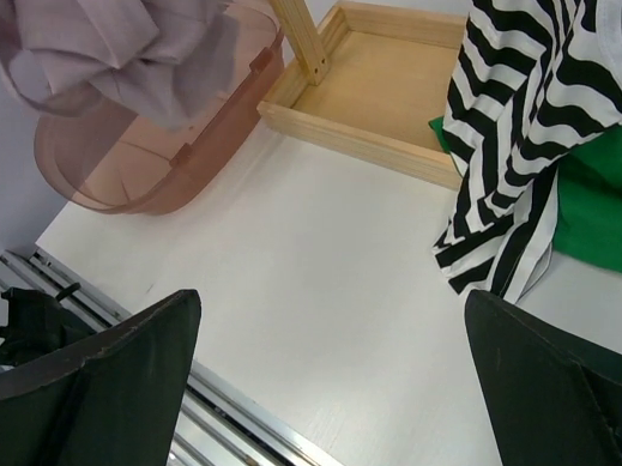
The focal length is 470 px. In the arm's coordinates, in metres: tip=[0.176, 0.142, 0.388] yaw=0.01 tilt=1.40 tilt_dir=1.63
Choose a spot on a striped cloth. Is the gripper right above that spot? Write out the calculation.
Striped cloth: at (556, 67)
Where the gripper would land: (456, 436)
Gap right in the image ≈ 0.119 m
Gap up in the image ≈ 0.193 m
Image right, in the arm's axes = (cos(yaw), sin(yaw)) = (cos(0.01), sin(0.01)) = (1.000, 0.010)
Image up, in the arm's axes = (-sin(yaw), cos(yaw)) = (-0.010, 1.000)
Move = gap right × image right + gap up × image up = 0.119 × (1.000, 0.010) + 0.193 × (-0.010, 1.000) = (0.117, 0.194) m
New position = tip + move = (0.176, 0.142) + (0.117, 0.194) = (0.293, 0.336) m
Distance to move = √(0.117² + 0.194²) = 0.227 m
Lined up (within 0.02 m)? 0.227 ≥ 0.02, so no
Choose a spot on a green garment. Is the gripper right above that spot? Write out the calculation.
Green garment: at (602, 217)
Where the gripper would land: (456, 436)
Gap right in the image ≈ 0.173 m
Gap up in the image ≈ 0.188 m
Image right, in the arm's axes = (cos(yaw), sin(yaw)) = (cos(0.01), sin(0.01)) = (1.000, 0.010)
Image up, in the arm's axes = (-sin(yaw), cos(yaw)) = (-0.010, 1.000)
Move = gap right × image right + gap up × image up = 0.173 × (1.000, 0.010) + 0.188 × (-0.010, 1.000) = (0.171, 0.190) m
New position = tip + move = (0.176, 0.142) + (0.171, 0.190) = (0.347, 0.332) m
Distance to move = √(0.171² + 0.190²) = 0.256 m
Lined up (within 0.02 m)? 0.256 ≥ 0.02, so no
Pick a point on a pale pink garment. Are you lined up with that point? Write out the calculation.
Pale pink garment: at (120, 22)
Where the gripper would land: (456, 436)
Gap right in the image ≈ -0.189 m
Gap up in the image ≈ 0.276 m
Image right, in the arm's axes = (cos(yaw), sin(yaw)) = (cos(0.01), sin(0.01)) = (1.000, 0.010)
Image up, in the arm's axes = (-sin(yaw), cos(yaw)) = (-0.010, 1.000)
Move = gap right × image right + gap up × image up = -0.189 × (1.000, 0.010) + 0.276 × (-0.010, 1.000) = (-0.192, 0.274) m
New position = tip + move = (0.176, 0.142) + (-0.192, 0.274) = (-0.016, 0.416) m
Distance to move = √((-0.192)² + 0.274²) = 0.335 m
Lined up (within 0.02 m)? 0.335 ≥ 0.02, so no
